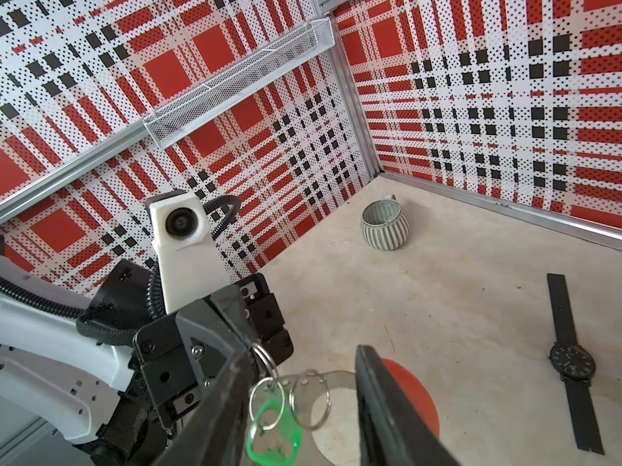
Work out how far the ribbed grey cup at pixel column 388, row 237 is from the watch at pixel column 570, row 358. Answer in a sentence.
Answer: The actual distance between the ribbed grey cup at pixel column 388, row 237 and the watch at pixel column 570, row 358 is close to 305 millimetres.
Looking at the picture, what's the actual width of the ribbed grey cup? Answer in a sentence.
Answer: The ribbed grey cup is approximately 95 millimetres in width.
What is the depth value of the ribbed grey cup? Answer in a sentence.
Answer: Seen from the camera, the ribbed grey cup lies at a depth of 579 millimetres.
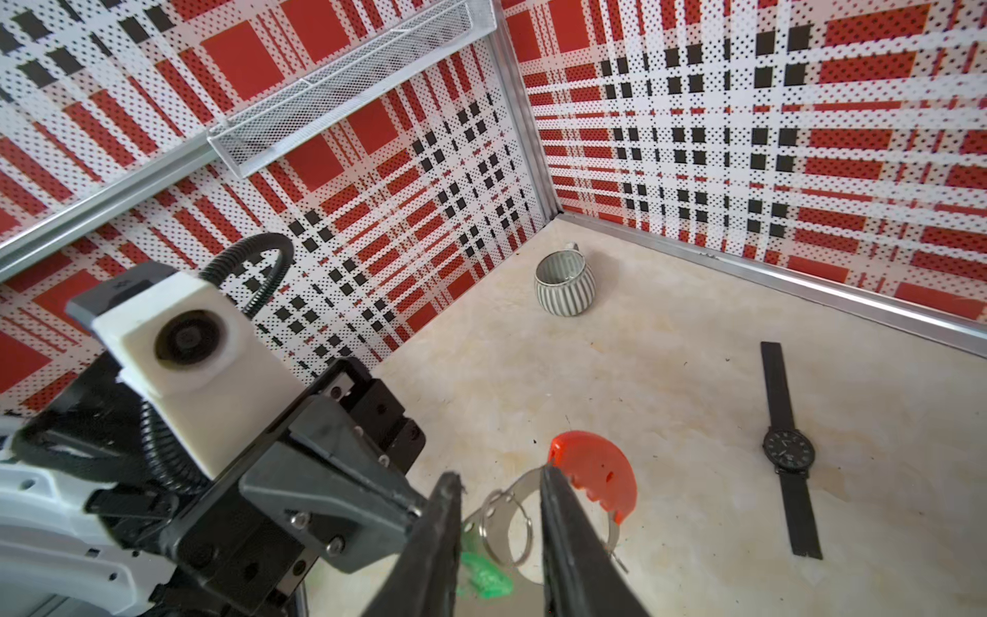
Work out how far the grey ribbed cup at pixel column 567, row 303 is from the watch at pixel column 786, row 446. Answer in a sentence.
Answer: The actual distance between the grey ribbed cup at pixel column 567, row 303 and the watch at pixel column 786, row 446 is close to 307 millimetres.
Looking at the picture, what's the actual width of the grey ribbed cup? Answer in a sentence.
Answer: The grey ribbed cup is approximately 94 millimetres in width.
What is the depth value of the grey ribbed cup? Answer in a sentence.
Answer: Seen from the camera, the grey ribbed cup lies at a depth of 557 millimetres.
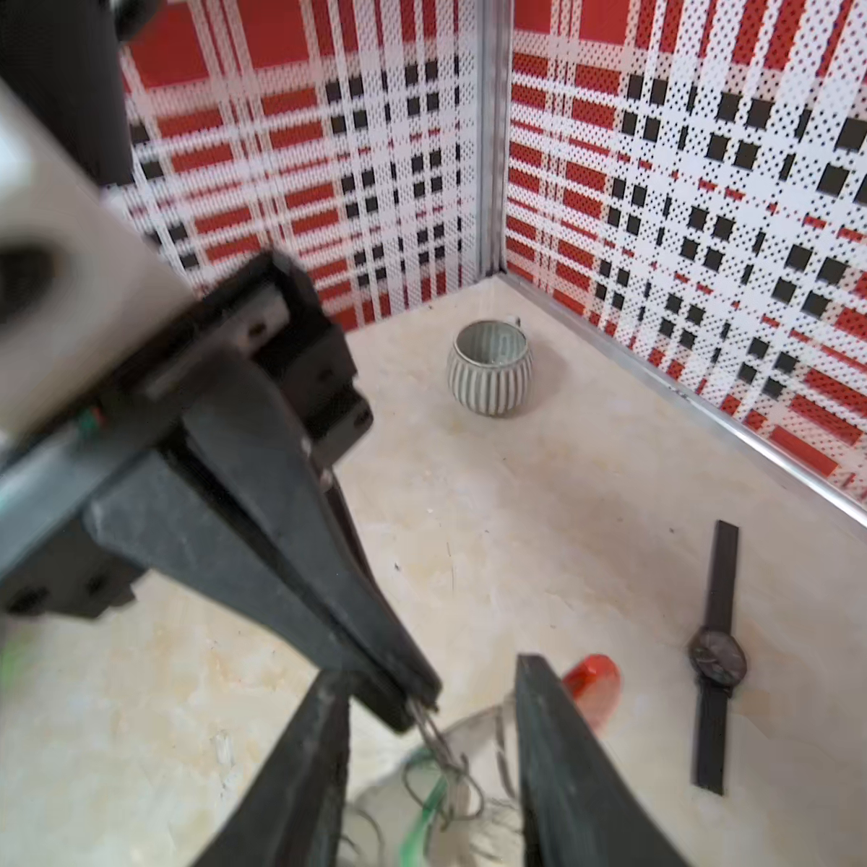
Work out how far the ribbed grey mug at pixel column 473, row 371 is from the wristwatch at pixel column 714, row 652. Answer in a sentence.
Answer: The actual distance between the ribbed grey mug at pixel column 473, row 371 and the wristwatch at pixel column 714, row 652 is close to 324 millimetres.
Looking at the picture, what's the actual width of the ribbed grey mug? Answer in a sentence.
Answer: The ribbed grey mug is approximately 94 millimetres in width.
What is the depth value of the ribbed grey mug? Answer in a sentence.
Answer: Seen from the camera, the ribbed grey mug lies at a depth of 541 millimetres.
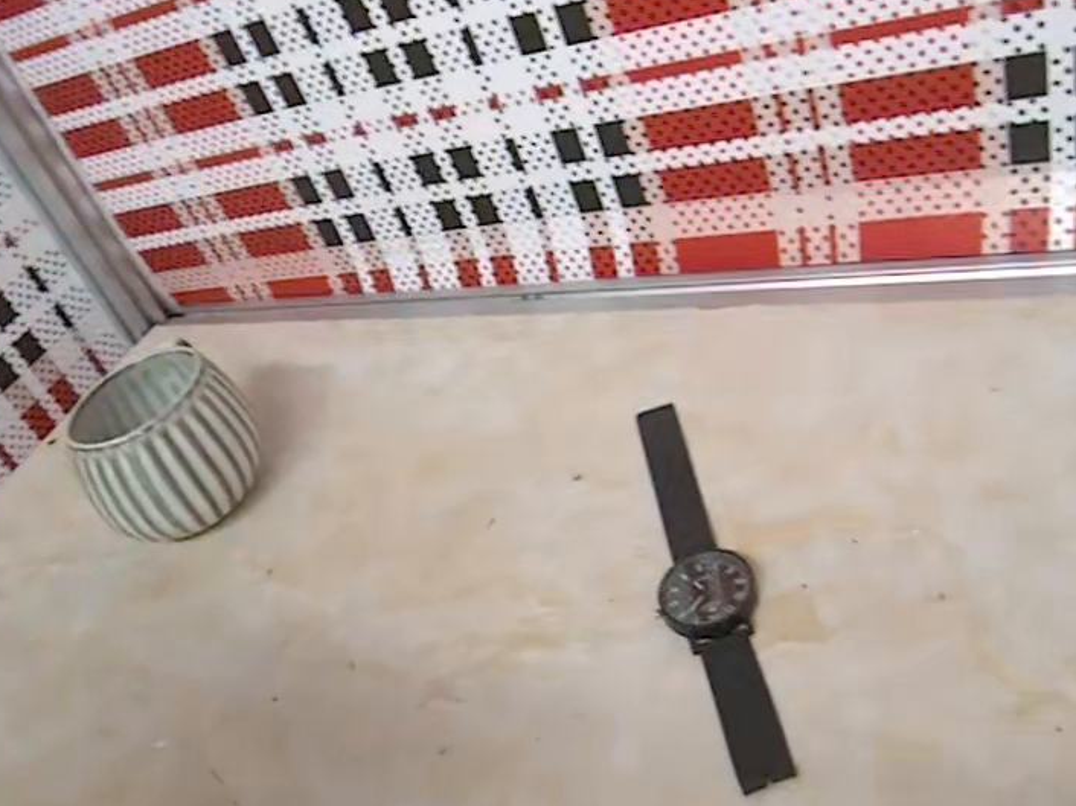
Work out how far the ribbed grey cup at pixel column 166, row 450 is from the black watch strap at pixel column 735, row 666. Answer in a sentence.
Answer: The actual distance between the ribbed grey cup at pixel column 166, row 450 and the black watch strap at pixel column 735, row 666 is close to 332 millimetres.
What is the depth value of the black watch strap at pixel column 735, row 666? Answer in a sentence.
Answer: Seen from the camera, the black watch strap at pixel column 735, row 666 lies at a depth of 399 millimetres.
